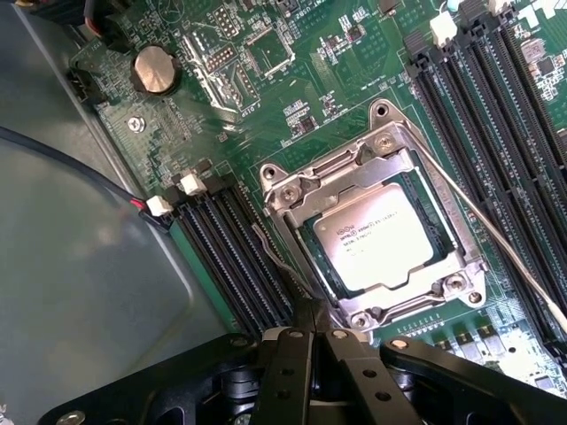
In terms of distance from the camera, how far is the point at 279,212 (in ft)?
0.54

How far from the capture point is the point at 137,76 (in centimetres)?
16.1

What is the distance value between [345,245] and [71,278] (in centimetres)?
11.0

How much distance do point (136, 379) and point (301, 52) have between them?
0.444 feet

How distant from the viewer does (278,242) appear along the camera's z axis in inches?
6.73

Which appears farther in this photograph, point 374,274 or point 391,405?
point 374,274

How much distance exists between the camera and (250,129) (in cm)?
16.2

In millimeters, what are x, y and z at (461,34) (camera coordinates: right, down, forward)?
(64, -66, 124)

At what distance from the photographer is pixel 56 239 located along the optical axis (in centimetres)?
12.6

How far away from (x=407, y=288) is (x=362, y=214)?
0.04 meters

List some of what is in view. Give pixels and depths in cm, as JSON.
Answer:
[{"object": "green motherboard", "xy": [221, 123], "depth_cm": 16.4}, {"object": "cpu", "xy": [377, 234], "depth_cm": 15.4}, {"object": "coin battery", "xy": [153, 69], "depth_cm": 15.9}, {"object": "thin silver lever rod", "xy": [496, 234], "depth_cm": 13.8}]

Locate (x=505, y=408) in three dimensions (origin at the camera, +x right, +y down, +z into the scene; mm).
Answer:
(47, 41, 73)

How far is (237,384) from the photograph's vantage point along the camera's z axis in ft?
0.32

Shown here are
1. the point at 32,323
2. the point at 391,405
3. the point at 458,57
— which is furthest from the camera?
the point at 458,57

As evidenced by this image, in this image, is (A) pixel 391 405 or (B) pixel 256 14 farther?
(B) pixel 256 14

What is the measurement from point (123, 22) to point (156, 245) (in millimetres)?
107

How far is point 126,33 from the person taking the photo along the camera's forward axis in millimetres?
162

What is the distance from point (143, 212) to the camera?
0.17 meters
